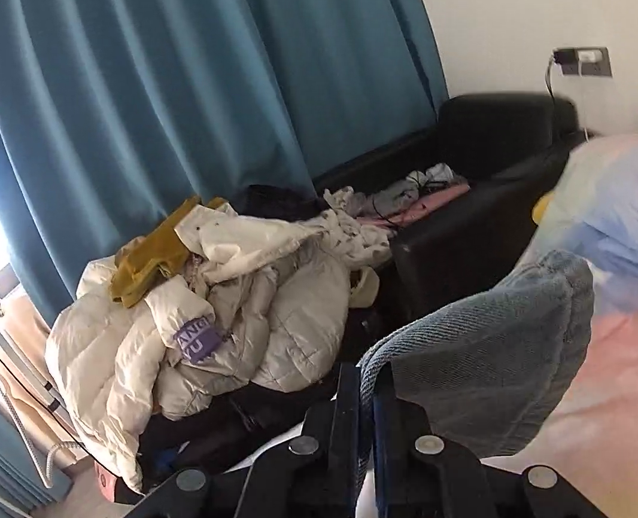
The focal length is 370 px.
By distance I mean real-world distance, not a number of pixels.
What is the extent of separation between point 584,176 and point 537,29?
650 millimetres

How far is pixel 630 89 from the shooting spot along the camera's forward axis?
611 mm

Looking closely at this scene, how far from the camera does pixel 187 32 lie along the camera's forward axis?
94.3 cm

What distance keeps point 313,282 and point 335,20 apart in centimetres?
94.2

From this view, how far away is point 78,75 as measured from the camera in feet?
2.843

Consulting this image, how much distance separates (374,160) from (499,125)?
1.500 feet

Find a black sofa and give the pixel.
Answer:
(497, 157)

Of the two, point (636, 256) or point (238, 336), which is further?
point (238, 336)

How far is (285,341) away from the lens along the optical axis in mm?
767

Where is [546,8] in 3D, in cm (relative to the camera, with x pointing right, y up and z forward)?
(61.0, 73.0, 70.8)

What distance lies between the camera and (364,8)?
1111 millimetres

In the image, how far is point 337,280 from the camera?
32.44 inches

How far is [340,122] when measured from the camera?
4.094 ft

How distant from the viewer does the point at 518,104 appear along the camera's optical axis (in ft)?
3.112

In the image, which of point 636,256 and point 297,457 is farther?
point 636,256

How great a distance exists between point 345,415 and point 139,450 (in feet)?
2.833

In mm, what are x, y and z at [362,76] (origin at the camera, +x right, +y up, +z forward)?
(142, 665, 1213)

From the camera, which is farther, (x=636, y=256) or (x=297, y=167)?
(x=297, y=167)
